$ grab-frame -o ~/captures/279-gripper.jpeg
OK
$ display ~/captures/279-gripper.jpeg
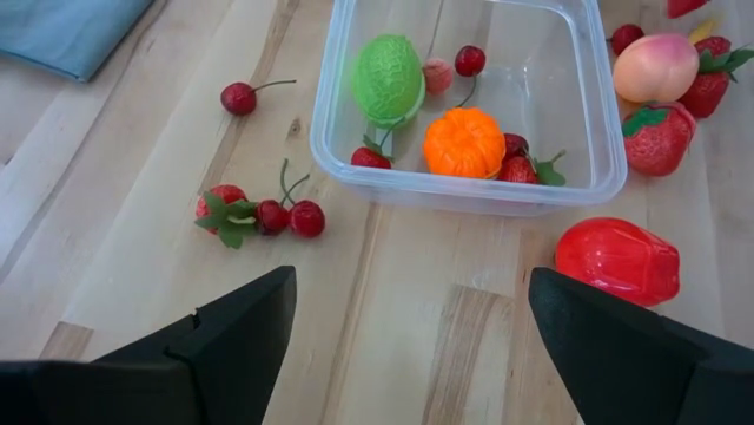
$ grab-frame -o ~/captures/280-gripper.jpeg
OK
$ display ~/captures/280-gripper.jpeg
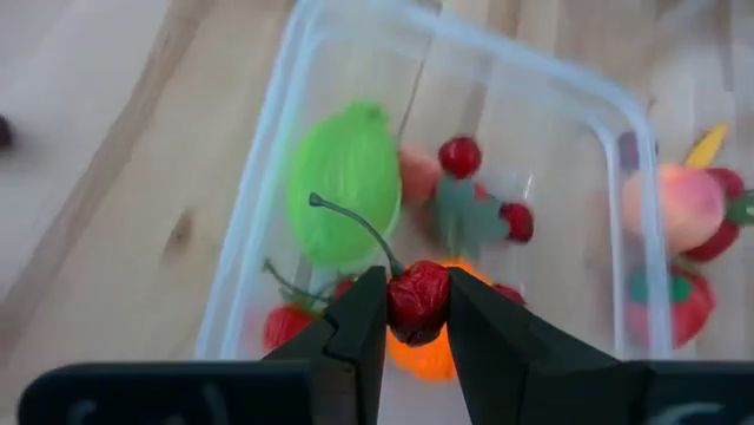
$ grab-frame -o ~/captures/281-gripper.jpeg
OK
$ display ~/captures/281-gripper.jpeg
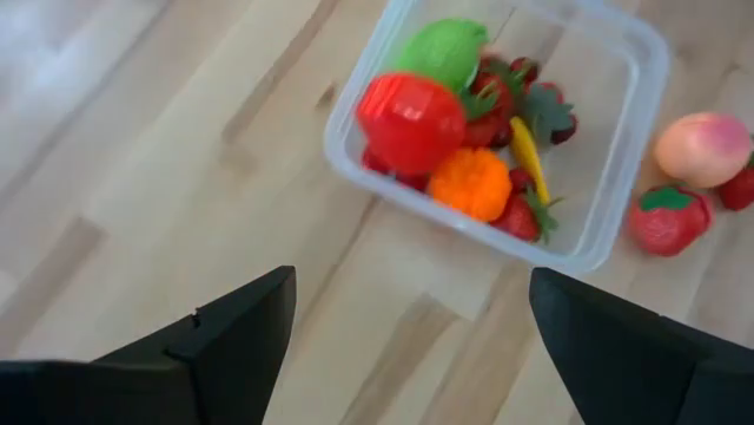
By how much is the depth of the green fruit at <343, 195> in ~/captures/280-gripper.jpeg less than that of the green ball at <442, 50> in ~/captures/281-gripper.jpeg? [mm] 95 mm
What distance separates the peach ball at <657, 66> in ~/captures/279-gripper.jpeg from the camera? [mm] About 269 mm
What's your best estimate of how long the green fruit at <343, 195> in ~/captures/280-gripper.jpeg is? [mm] About 71 mm
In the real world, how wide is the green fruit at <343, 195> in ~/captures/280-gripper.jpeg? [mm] About 46 mm
